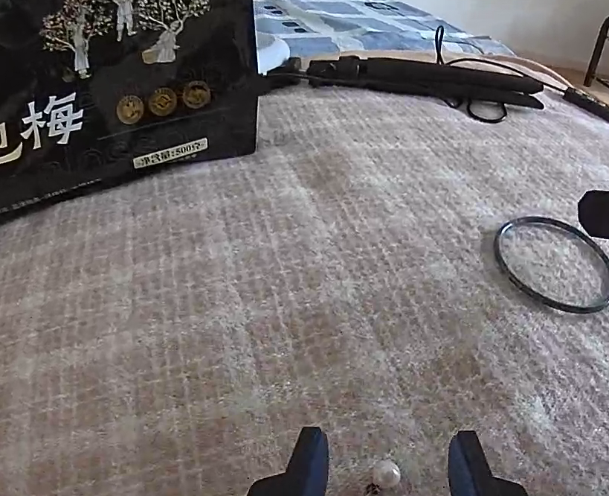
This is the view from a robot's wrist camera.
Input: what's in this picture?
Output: A wrist-camera view of a beige-pink checked fabric surface with a black printed package, a dark ring-shaped band, a long black item with cords and a small pearl-like bead near the gripper tips.
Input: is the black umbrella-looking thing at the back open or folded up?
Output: It's folded up.
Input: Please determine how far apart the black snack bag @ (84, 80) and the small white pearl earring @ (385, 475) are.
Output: 10.0 inches
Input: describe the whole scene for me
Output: The gripper's two dark fingertips are at the bottom edge, over a soft checked cloth in beige and pink tones, with a small white pearl-like bead between them. A black package with Chinese text and gold round emblems is at upper left, and a dark shiny ring lies on the right. Behind them are a long black item with cords and a blue patterned fabric, with a pale wall at the back.
